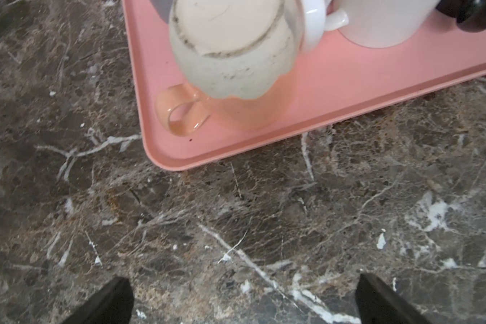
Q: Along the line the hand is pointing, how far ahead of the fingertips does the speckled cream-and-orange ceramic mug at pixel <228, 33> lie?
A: Estimated 9.2 centimeters.
